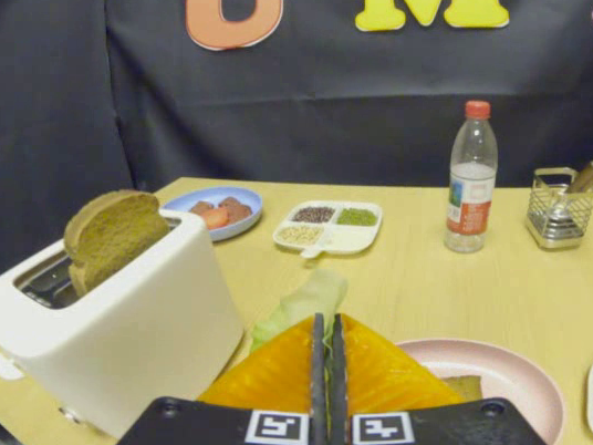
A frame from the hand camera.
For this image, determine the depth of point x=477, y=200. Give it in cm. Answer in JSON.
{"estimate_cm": 42.0}
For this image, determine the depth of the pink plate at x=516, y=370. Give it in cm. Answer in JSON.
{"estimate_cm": 24.4}
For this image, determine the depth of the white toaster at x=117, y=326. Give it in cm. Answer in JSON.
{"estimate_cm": 19.5}
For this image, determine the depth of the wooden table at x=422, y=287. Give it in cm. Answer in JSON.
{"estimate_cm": 42.1}
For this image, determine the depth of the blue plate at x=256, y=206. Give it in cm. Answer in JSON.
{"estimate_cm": 64.9}
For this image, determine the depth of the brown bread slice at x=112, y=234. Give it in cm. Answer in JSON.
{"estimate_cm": 23.1}
